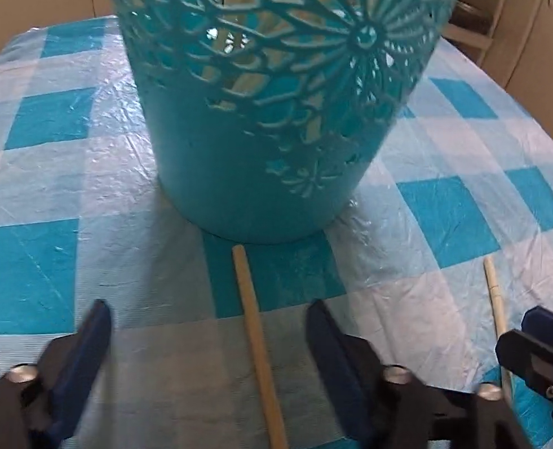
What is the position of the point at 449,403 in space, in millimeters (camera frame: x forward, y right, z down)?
(74, 47, 45)

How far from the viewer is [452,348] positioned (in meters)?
0.137

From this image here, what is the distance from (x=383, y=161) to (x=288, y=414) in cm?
14.9

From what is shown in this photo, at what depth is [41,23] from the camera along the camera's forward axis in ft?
2.365

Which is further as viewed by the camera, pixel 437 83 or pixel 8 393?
pixel 437 83

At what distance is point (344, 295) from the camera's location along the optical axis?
0.145 meters

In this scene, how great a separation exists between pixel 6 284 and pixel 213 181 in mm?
103

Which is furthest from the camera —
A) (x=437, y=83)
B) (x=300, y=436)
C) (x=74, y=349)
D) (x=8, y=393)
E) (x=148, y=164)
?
(x=437, y=83)

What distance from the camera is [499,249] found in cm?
17.7

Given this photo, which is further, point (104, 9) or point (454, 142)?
point (104, 9)

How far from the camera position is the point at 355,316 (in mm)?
141

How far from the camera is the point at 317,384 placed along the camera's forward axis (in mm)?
121

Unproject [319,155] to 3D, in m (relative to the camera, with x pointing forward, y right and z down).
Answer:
(0.108, 0.014, -0.022)

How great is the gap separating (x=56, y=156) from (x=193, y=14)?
138mm

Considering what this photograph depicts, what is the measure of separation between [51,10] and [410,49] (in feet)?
3.514

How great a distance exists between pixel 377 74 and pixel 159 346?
0.380 ft

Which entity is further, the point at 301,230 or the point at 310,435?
the point at 301,230

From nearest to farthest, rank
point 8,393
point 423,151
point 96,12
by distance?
point 8,393, point 423,151, point 96,12

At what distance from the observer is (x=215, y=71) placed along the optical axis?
8.1cm

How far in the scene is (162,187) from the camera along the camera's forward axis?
0.161 m

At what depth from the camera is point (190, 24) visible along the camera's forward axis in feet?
0.232

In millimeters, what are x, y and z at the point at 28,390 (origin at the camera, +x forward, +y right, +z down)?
(58, -55, 40)

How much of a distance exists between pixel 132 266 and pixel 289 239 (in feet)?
0.225
